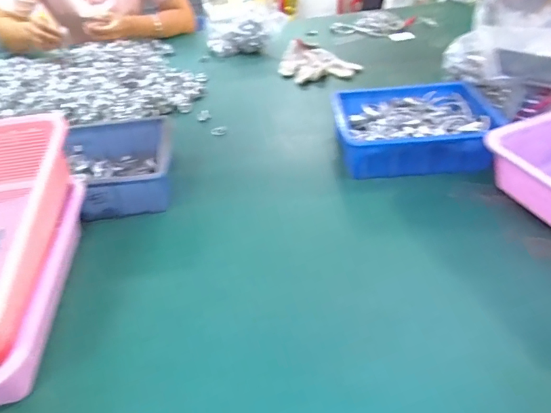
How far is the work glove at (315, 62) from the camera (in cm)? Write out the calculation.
Endpoints: (289, 42), (357, 73)
Physical span ≈ 17.8 cm
Span in the image = √((357 − 289)² + (73 − 42)²) = 75 px
Focal length ≈ 410 px
Depth = focal length × physical span ÷ span in the image = 410 × 17.8 ÷ 75 = 97.3 cm
